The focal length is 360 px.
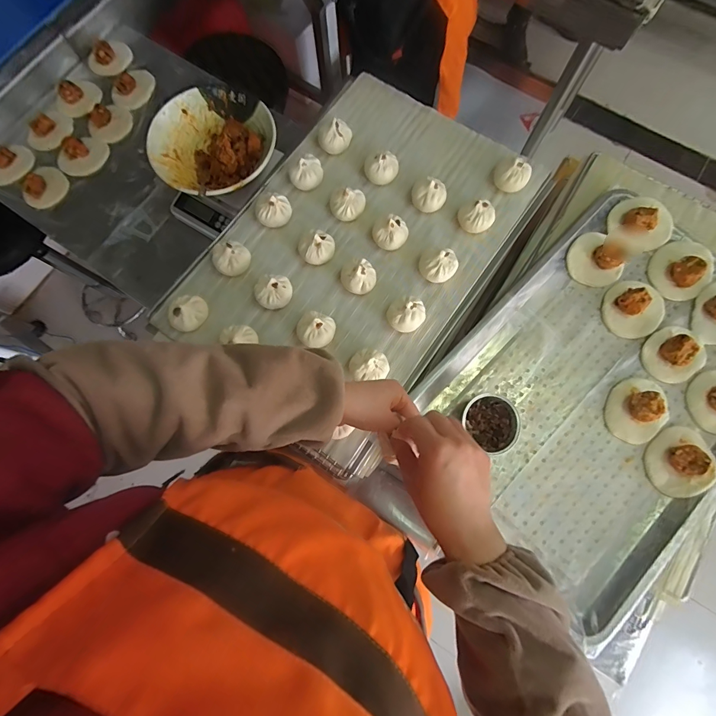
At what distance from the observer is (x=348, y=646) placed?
0.196 metres

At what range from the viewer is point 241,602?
19.3 cm

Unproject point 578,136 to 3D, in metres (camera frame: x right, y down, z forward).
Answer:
(0.906, -0.910, 1.480)

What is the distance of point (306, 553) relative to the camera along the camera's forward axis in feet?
0.793

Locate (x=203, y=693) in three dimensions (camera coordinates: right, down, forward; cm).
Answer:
(-6.5, 14.1, 15.1)

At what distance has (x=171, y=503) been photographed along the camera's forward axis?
0.786ft

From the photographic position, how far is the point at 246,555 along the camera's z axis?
8.50 inches

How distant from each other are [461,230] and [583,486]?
424 mm

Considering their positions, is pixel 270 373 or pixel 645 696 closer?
pixel 270 373

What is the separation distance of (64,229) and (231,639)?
82.4 cm

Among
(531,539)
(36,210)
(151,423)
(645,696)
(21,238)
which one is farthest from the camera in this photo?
(645,696)

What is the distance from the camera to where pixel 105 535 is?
0.647ft

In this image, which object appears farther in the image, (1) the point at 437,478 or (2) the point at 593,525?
(2) the point at 593,525

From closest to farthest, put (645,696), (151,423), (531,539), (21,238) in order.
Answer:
(151,423) → (531,539) → (21,238) → (645,696)

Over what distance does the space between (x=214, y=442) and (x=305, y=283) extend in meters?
0.336

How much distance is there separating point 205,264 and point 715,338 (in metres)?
0.796

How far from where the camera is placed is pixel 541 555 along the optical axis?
1.622ft

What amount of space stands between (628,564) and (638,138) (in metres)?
1.657

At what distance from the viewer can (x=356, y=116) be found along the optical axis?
24.84 inches

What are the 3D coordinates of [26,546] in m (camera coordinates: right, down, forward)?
(-0.154, 0.088, 0.167)

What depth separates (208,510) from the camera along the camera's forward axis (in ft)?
0.797

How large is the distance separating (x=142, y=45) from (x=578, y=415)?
3.649ft
